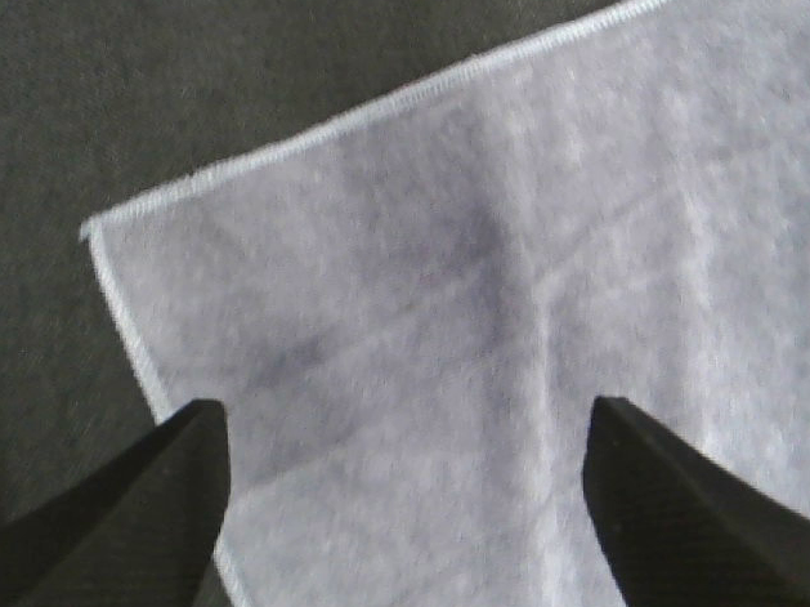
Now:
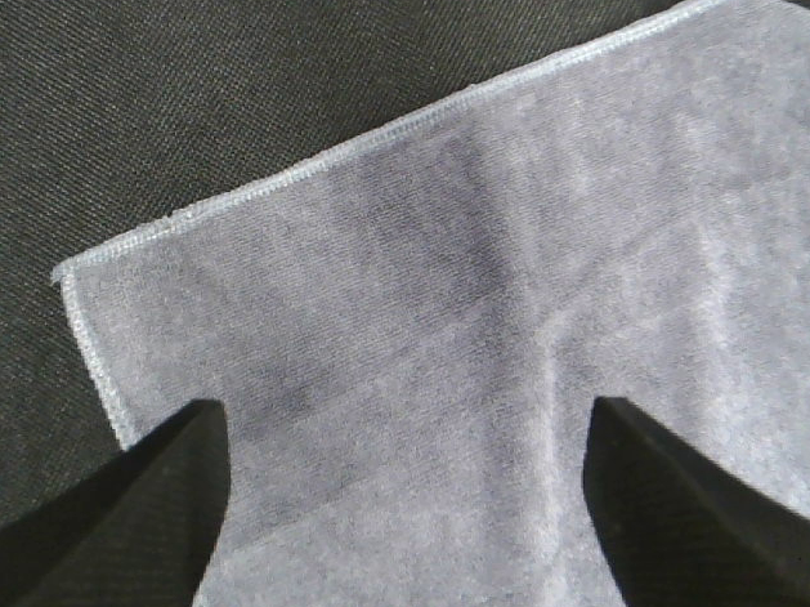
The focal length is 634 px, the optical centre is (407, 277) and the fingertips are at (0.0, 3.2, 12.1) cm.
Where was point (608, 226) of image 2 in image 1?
[600, 192]
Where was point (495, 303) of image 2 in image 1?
[494, 263]
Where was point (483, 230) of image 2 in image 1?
[484, 194]
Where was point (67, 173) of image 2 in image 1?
[95, 136]
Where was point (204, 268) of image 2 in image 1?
[223, 227]
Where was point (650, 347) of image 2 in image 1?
[638, 306]
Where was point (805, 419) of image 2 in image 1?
[782, 375]
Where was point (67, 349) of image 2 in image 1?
[95, 301]
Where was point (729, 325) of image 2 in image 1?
[712, 286]
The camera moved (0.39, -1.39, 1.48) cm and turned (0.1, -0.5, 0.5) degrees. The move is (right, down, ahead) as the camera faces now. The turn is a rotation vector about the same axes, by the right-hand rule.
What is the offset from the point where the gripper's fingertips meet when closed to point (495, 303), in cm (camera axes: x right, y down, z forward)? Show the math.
Same point in image 1: (494, 263)
Lens distortion: small
With the camera's turn undone = (494, 263) rotated by (-0.1, 0.5, -0.5) degrees = (500, 263)
Shift in y = 263 - 303 = -40 px
Pixels from centre = 263 - 277 = -14 px
Depth = (focal length * move down - pixels from centre * move ahead) / shift = (634 * (-1.39) - (-14) * 1.48) / (-40) = (-881.26 - (-20.72)) / (-40) = -860.54 / (-40) = 21.5 cm
Right of the camera = (x - centre x) * depth / focal length = (495 - 407) * 21.5 / 634 = 3.0 cm
Down from the camera = (y - centre y) * depth / focal length = (303 - 277) * 21.5 / 634 = 0.9 cm
Offset = (right, down, depth) - fingertips = (3.0, 0.9, 21.5) - (0.0, 3.2, 12.1) = (3.0, -2.3, 9.4) cm
Is that point where the fingertips would close? no
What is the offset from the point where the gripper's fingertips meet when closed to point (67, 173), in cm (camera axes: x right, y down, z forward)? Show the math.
Same point in image 1: (95, 136)
Lens distortion: small
With the camera's turn undone = (95, 136) rotated by (-0.1, 0.5, -0.5) degrees = (101, 140)
Shift in x = 101 - 67 = 34 px
Pixels from centre = 101 - 407 = -306 px
Depth = (focal length * move right - pixels from centre * move ahead) / shift = (634 * 0.39 - (-306) * 1.48) / 34 = (247.26 - (-452.88)) / 34 = 700.14 / 34 = 20.6 cm
Right of the camera: about -10.9 cm
Down from the camera: about -3.3 cm
Offset = (right, down, depth) - fingertips = (-10.9, -3.3, 20.6) - (0.0, 3.2, 12.1) = (-10.9, -6.5, 8.5) cm
Is that point where the fingertips would close? no
